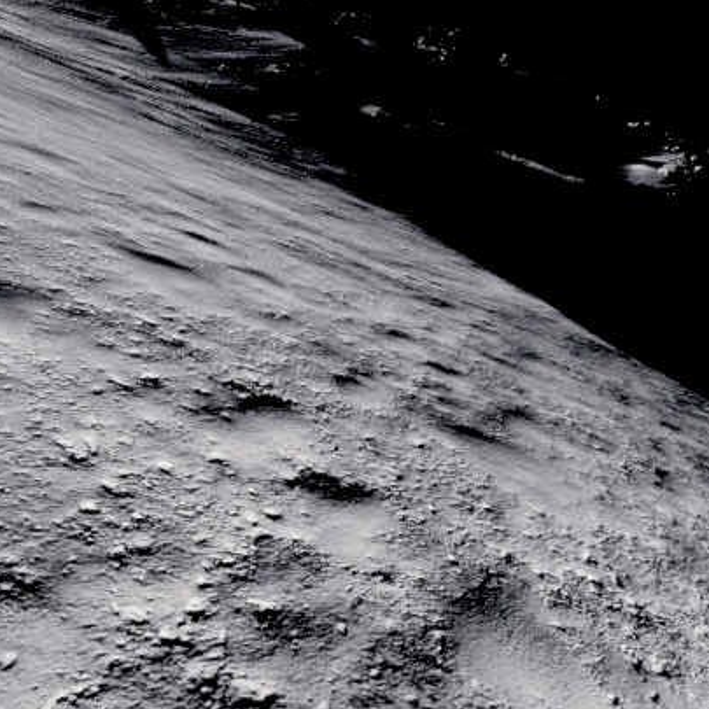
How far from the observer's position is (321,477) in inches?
152

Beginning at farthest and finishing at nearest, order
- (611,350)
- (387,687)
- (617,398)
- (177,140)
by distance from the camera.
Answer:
(177,140)
(611,350)
(617,398)
(387,687)

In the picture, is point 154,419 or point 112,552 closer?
point 112,552

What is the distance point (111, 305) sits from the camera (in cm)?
497

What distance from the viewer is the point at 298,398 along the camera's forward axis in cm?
487

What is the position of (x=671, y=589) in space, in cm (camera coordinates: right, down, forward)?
(258, 189, 453)

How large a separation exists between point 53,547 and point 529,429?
5.52m

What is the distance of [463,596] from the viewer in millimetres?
3322

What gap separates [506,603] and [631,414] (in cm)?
803

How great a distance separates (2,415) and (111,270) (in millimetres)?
2964

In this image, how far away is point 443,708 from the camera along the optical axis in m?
2.54

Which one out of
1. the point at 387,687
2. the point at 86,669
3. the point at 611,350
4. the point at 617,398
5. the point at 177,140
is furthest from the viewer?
the point at 177,140

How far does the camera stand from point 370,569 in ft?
10.5

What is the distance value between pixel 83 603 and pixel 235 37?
4374 centimetres

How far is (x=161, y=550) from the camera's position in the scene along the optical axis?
8.85 feet

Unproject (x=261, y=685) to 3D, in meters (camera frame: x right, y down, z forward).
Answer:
(-0.35, 1.27, 2.28)

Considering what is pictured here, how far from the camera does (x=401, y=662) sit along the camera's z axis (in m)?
2.68

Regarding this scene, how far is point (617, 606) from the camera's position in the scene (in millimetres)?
3939

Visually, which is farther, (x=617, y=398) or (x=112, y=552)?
(x=617, y=398)

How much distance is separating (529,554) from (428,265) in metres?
12.2

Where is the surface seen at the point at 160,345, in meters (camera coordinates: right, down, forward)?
(-1.56, -0.09, 4.66)

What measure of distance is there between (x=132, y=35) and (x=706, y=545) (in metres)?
39.0
